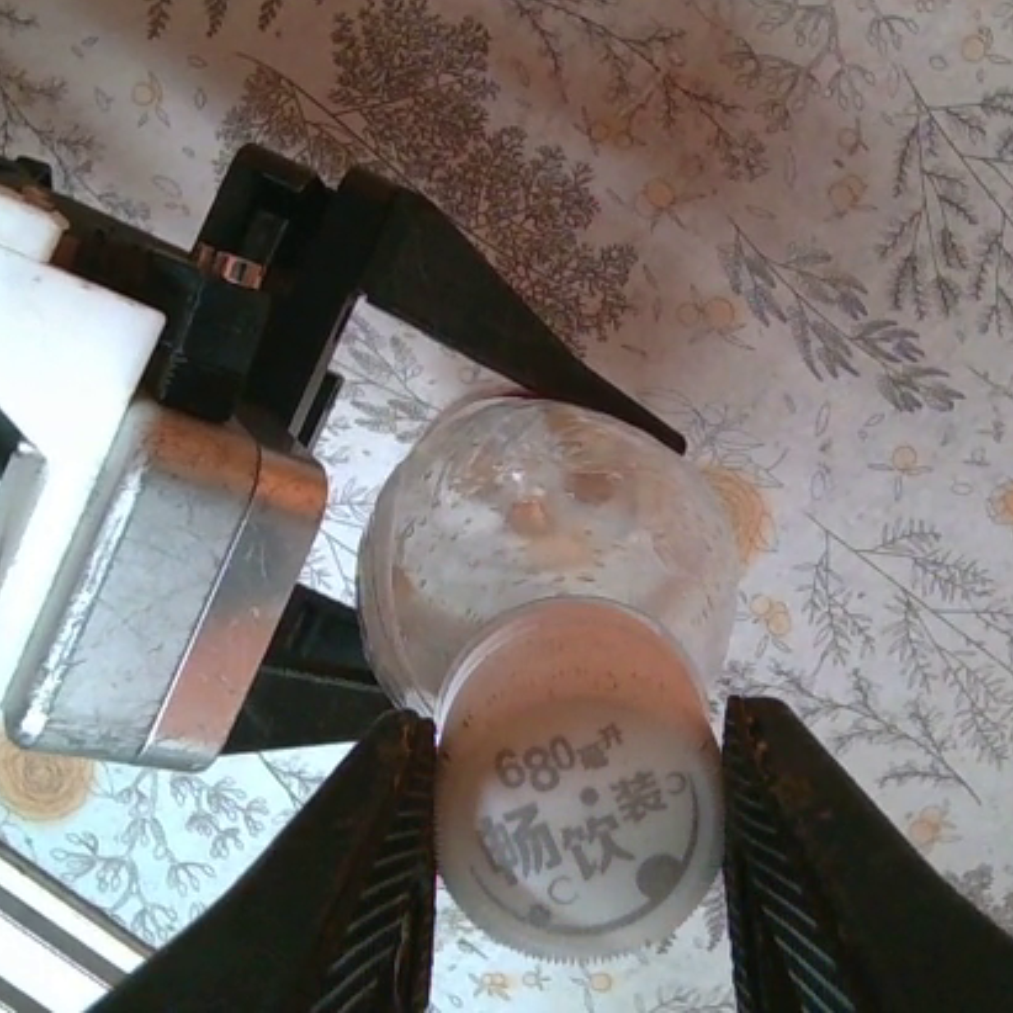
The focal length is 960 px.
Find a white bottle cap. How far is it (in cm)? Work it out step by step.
Position in the image: (582, 760)
Opposite edges: (581, 600), (581, 960)
Span in pixels = 960 - 600 = 360 px
Physical span: about 3.6 cm
Depth = focal length * physical span / span in pixels = 960 * 3.6 / 360 = 9.6 cm
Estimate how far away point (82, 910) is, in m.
0.361
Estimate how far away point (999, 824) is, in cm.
37.6
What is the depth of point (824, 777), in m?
0.073
